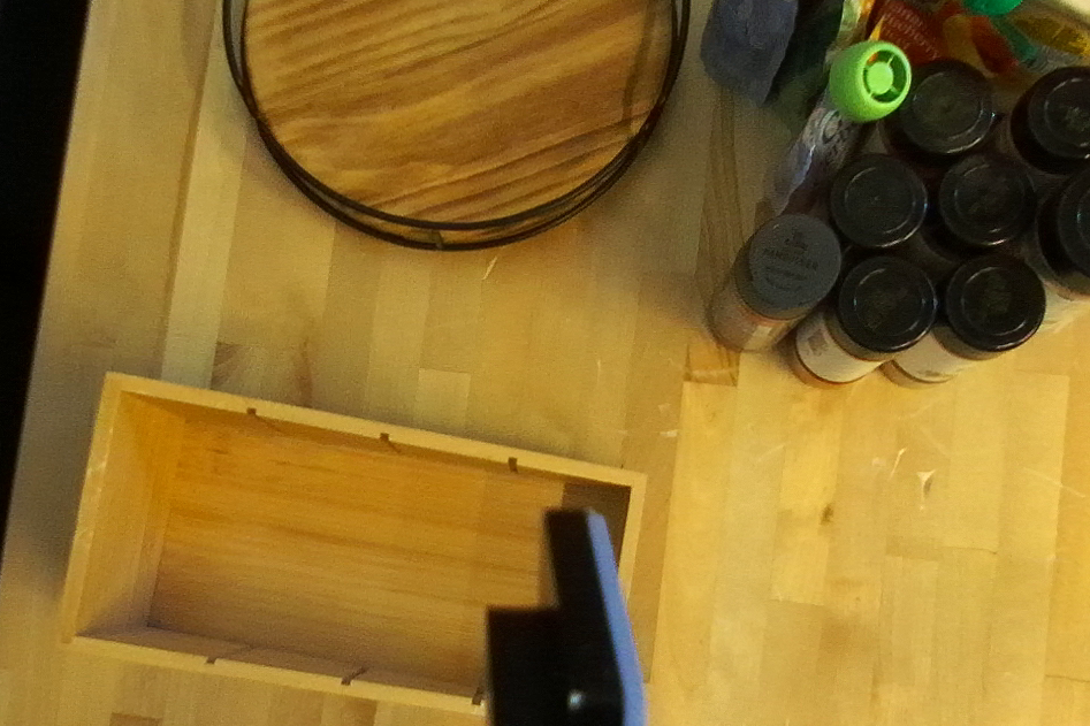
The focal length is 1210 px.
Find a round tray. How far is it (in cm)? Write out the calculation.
Location: (454, 0)
Edges: (223, 37), (685, 37)
Size in pixels = 685 - 223 = 462 px
Actual size ≈ 24.9 cm
Distance = focal length × actual size / size in pixels = 1210 × 24.9 / 462 = 65.2 cm
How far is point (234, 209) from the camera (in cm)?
66.7
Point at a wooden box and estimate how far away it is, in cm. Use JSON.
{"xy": [307, 540], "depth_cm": 63.9}
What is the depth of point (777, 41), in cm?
58.1
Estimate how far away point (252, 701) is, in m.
0.641
